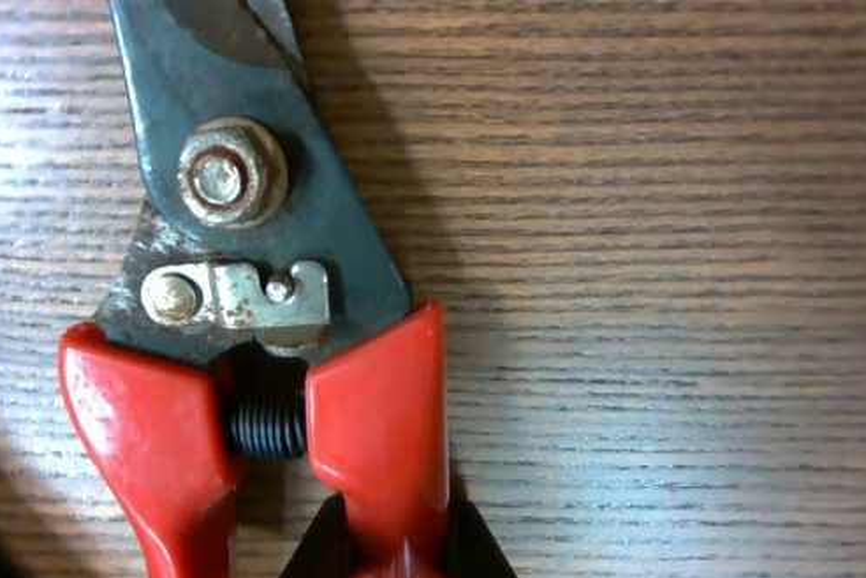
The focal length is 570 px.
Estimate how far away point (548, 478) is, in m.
0.10
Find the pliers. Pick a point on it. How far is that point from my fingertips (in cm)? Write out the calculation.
Where the fingertips would meet: pixel (398, 525), depth ≈ 9.5 cm
Pliers: pixel (254, 353), depth ≈ 8.1 cm
Ahead = object depth - fingertip depth = 8.1 - 9.5 = -1.4 cm
Right of the fingertips ≈ -2.0 cm
Down from the fingertips ≈ -2.9 cm
Distance = √(ahead² + right² + down²) = √((-1.4)² + (-2.0)² + (-2.9)²) = 3.8 cm
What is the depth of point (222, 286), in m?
0.07
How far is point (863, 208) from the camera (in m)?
0.08
